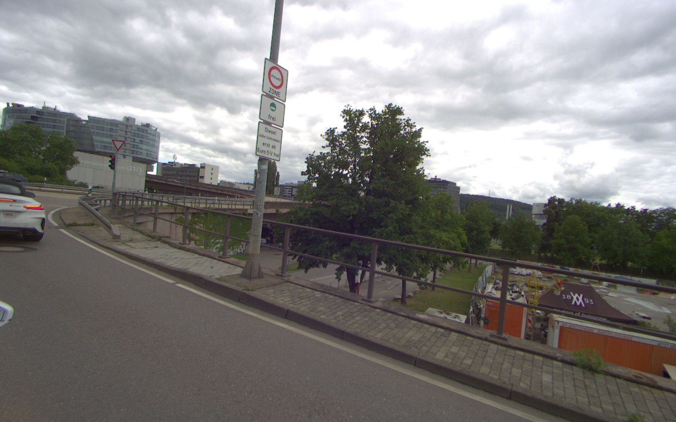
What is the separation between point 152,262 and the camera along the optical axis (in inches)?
288

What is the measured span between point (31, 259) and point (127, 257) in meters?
1.70

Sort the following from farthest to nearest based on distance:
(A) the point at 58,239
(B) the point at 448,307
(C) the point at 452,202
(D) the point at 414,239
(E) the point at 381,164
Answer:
(C) the point at 452,202 → (B) the point at 448,307 → (E) the point at 381,164 → (D) the point at 414,239 → (A) the point at 58,239

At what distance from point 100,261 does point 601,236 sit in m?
79.3

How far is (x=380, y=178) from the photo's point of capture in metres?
19.5

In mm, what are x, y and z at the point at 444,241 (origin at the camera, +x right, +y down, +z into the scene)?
(7570, 1446, 25021)

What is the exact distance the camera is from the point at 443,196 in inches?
1350

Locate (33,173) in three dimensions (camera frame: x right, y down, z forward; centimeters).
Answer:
(-4827, -718, 5478)

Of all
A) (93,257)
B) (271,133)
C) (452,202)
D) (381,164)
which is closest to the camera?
(271,133)

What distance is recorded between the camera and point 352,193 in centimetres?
2055

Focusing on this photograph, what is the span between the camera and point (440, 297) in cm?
3241

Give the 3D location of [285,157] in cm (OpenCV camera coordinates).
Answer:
(-102, -113, 649)

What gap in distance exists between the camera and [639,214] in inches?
2988

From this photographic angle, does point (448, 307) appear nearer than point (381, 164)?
No

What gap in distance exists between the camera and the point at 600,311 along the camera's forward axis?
21.9m

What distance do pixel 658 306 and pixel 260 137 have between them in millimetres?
53878

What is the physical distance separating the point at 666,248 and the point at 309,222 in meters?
68.6

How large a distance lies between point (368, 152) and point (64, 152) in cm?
8769

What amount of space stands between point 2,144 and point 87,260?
3649 inches

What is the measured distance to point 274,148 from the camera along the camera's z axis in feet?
21.0

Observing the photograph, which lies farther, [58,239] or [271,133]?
[58,239]

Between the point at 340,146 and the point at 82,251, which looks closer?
the point at 82,251

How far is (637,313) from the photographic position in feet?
118
